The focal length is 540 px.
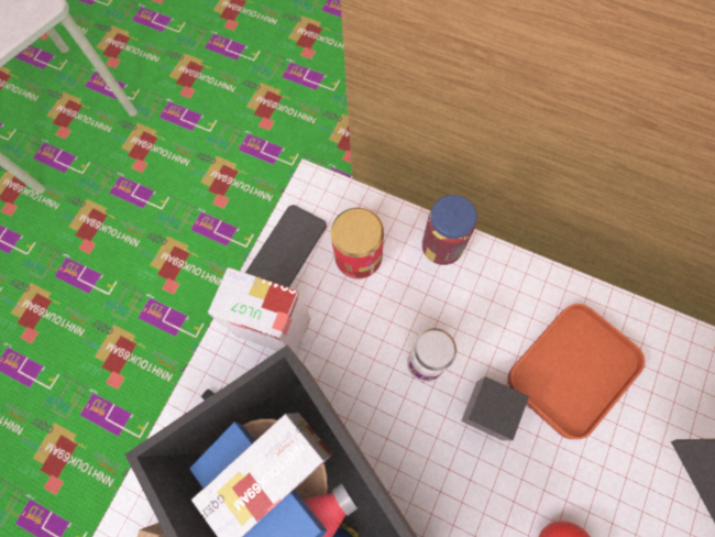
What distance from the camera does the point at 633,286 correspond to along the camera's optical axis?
4.006 ft

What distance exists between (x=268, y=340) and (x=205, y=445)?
0.172 m

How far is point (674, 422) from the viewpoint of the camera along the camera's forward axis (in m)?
0.763

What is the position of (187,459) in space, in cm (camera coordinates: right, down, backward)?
(-22.0, 24.6, -69.6)

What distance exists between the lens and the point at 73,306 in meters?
1.556

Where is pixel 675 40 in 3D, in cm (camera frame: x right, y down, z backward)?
(36.6, -26.3, -63.2)

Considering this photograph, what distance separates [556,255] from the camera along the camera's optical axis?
4.096ft

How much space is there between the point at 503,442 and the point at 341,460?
0.739 ft

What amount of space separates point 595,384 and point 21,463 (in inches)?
56.65

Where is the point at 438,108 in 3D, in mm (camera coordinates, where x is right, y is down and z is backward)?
(140, -278, -941)

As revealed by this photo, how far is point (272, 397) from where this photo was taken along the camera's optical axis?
741 mm

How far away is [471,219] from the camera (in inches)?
28.64

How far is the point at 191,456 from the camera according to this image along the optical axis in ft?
2.364

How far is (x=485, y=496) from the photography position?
73.8 centimetres

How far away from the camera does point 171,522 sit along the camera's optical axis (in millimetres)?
535

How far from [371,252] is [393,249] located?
121 millimetres
